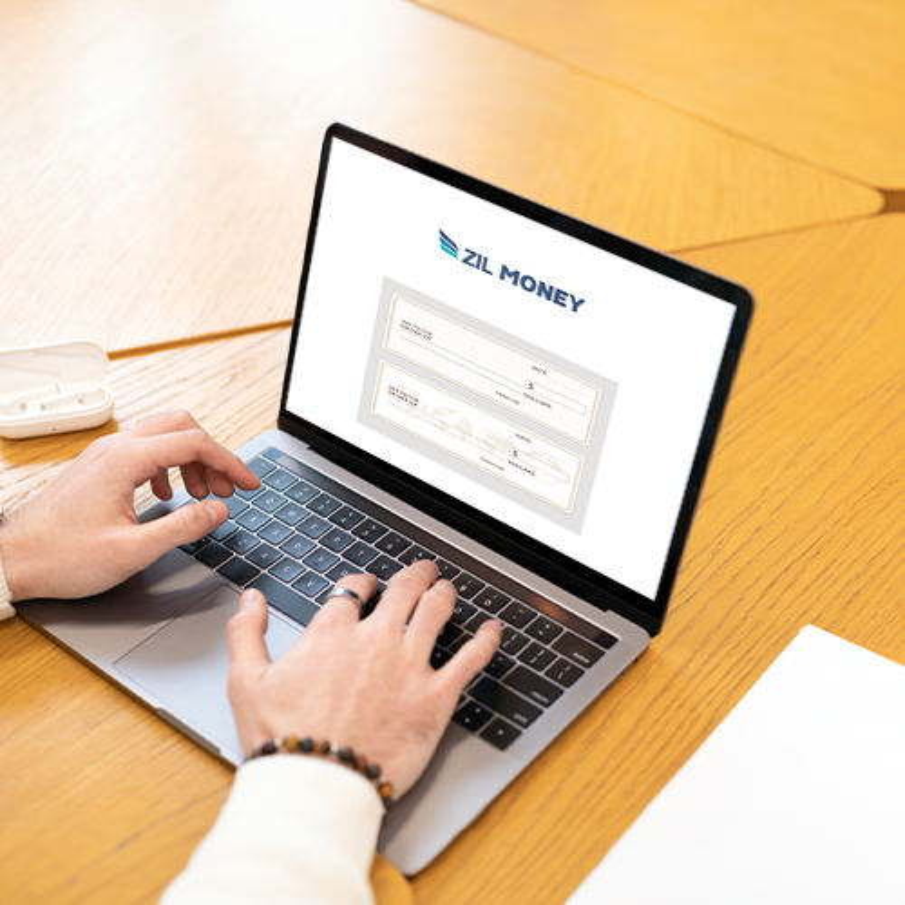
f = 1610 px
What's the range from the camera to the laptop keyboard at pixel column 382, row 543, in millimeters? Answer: 902
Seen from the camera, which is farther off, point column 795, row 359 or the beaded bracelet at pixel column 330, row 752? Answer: point column 795, row 359
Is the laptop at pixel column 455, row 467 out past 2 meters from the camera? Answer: no
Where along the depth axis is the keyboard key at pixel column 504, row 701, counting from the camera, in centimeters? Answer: 81.5
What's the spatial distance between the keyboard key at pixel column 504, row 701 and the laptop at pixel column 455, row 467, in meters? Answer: 0.149
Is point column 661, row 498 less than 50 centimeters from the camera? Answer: no
